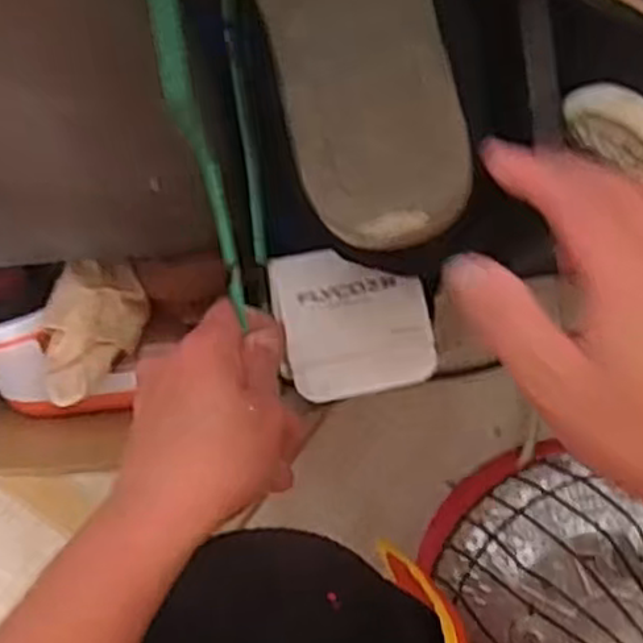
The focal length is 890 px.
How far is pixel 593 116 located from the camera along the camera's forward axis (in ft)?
1.277

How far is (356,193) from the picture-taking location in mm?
373

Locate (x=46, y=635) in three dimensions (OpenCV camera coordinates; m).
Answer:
(-0.094, 0.109, 0.310)

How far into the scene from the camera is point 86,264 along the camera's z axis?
0.527 m

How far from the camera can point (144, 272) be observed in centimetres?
52.3

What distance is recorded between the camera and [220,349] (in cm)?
37.6

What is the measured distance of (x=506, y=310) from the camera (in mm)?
297

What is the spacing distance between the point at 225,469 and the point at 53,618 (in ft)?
0.266

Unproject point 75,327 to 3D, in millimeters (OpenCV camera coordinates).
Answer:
(-133, 5, 500)

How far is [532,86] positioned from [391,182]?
0.093 m

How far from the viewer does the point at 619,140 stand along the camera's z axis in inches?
15.32

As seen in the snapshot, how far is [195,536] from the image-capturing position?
339 mm

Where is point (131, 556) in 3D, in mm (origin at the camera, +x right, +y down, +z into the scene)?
(-69, 86, 326)

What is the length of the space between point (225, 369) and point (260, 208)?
11.5 cm

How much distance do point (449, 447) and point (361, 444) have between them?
0.062m

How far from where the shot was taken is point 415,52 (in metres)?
0.388
